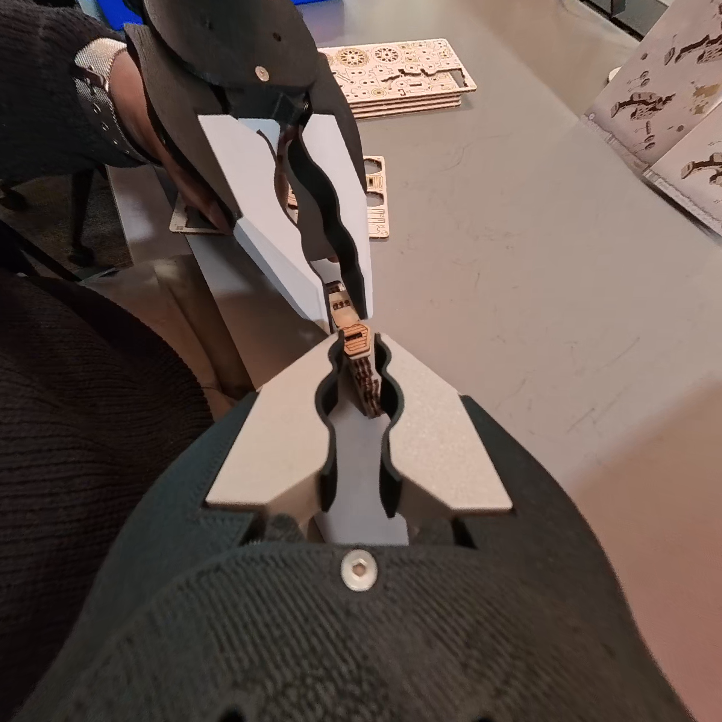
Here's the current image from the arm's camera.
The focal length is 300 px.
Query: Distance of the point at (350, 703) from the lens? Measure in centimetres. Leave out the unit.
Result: 3.8
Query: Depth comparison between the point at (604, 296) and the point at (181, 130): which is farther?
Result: point at (604, 296)
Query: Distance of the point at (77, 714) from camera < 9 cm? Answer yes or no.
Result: yes
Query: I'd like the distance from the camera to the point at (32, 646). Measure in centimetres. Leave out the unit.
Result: 11.9
